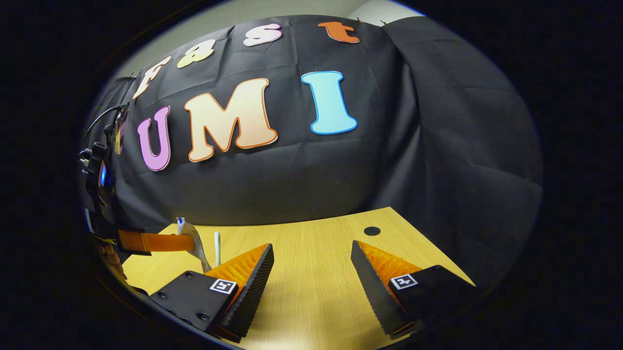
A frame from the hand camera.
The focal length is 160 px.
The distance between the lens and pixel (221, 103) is 0.472 metres.
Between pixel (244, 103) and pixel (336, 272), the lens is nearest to pixel (336, 272).
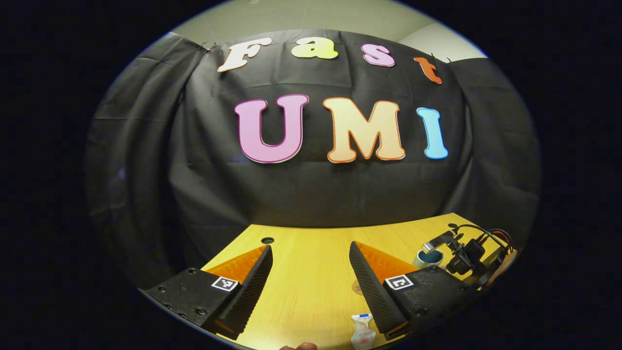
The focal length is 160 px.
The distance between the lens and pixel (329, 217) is 0.656 metres.
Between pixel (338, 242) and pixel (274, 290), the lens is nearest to pixel (274, 290).
